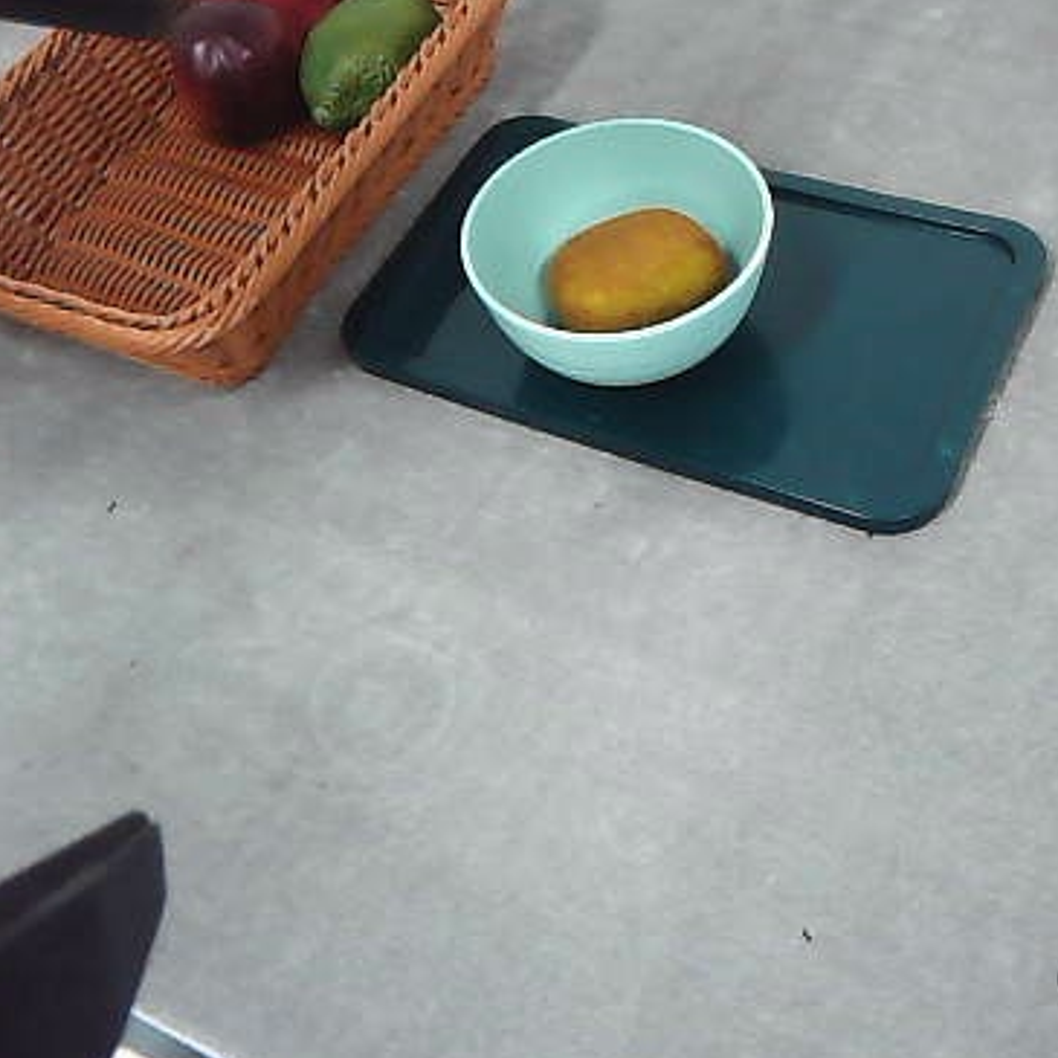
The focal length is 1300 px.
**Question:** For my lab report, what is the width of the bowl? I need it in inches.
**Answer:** 4.7

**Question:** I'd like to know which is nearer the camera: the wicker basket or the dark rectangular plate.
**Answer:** dark rectangular plate

